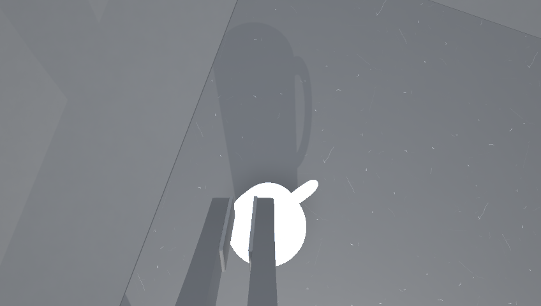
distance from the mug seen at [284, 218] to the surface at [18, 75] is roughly 1.200 m
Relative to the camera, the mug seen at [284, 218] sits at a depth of 0.452 m.
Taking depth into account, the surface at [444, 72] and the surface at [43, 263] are 1.322 m apart.
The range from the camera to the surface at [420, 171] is 0.457 m.
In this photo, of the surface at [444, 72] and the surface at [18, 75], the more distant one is the surface at [18, 75].
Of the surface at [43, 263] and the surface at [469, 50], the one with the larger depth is the surface at [43, 263].
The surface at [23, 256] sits 1.059 m from the camera.
